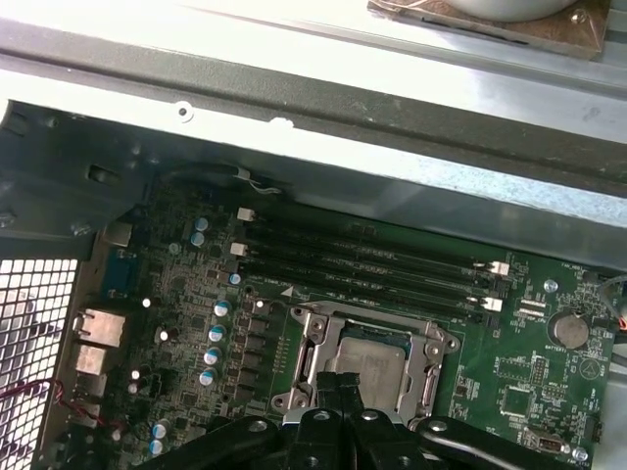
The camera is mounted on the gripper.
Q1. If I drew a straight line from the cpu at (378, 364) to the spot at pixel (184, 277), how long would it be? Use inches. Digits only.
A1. 5.0

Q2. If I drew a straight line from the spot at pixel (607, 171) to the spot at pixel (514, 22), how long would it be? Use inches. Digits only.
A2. 8.9

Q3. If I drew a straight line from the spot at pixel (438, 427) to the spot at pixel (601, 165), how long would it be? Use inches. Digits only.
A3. 3.1

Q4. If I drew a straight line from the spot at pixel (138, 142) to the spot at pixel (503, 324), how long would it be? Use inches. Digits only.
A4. 8.7

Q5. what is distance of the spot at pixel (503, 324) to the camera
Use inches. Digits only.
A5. 9.2

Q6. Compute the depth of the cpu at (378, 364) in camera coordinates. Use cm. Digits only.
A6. 22.4

